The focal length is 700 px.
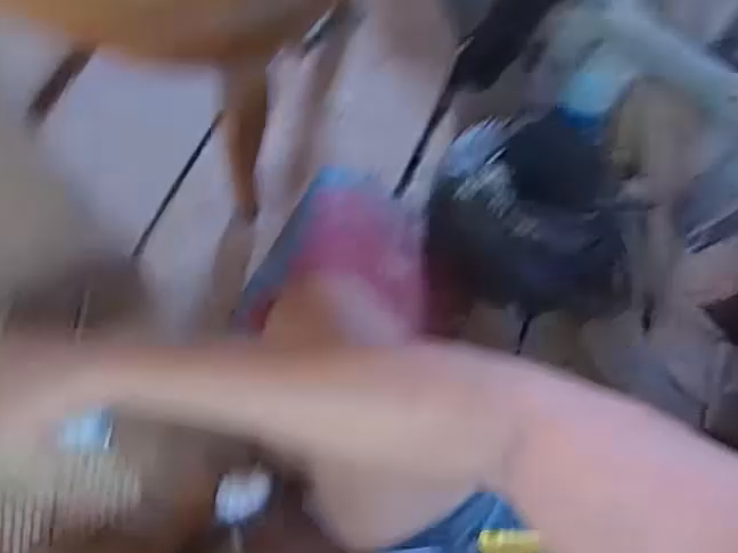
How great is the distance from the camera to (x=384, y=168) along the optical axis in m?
1.207

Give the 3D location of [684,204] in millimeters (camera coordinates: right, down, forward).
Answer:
(555, -121, 1133)

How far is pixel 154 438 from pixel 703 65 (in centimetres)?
102.6

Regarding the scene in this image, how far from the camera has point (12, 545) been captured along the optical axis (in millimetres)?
486

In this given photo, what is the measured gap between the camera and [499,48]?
1123mm

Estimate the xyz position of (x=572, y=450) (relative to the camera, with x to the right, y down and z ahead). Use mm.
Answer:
(89, 74, 285)

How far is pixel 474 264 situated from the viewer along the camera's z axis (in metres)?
1.058

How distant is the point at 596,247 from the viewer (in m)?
0.995

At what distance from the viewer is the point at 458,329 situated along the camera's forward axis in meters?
1.121

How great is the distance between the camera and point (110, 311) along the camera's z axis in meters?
0.509

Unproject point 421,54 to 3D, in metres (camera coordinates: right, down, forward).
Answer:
(0.121, -0.480, 1.465)

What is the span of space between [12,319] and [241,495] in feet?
0.864

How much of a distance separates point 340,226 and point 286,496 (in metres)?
0.537

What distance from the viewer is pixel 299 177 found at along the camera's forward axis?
1.107 metres

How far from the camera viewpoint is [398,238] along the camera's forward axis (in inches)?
43.69
